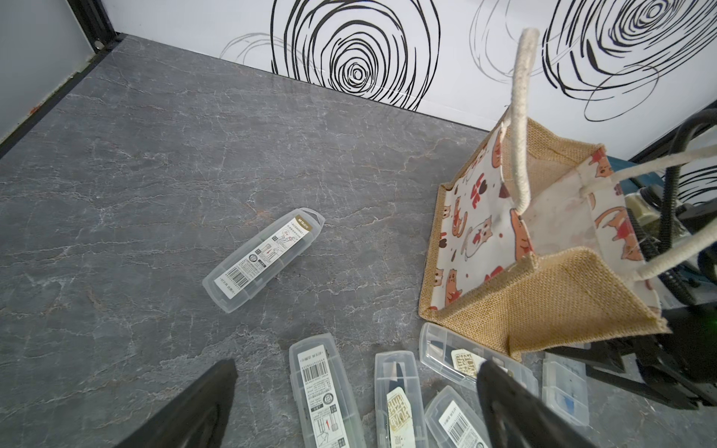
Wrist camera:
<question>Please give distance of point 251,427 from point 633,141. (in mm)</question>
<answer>Roughly 936 mm.</answer>
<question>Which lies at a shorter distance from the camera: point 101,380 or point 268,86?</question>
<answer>Point 101,380.</answer>
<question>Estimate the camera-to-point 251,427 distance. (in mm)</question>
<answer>Roughly 206 mm.</answer>
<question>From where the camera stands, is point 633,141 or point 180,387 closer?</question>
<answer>Point 180,387.</answer>
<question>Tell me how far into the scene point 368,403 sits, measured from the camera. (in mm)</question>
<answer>Roughly 237 mm.</answer>
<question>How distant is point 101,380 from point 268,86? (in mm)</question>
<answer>Roughly 415 mm.</answer>
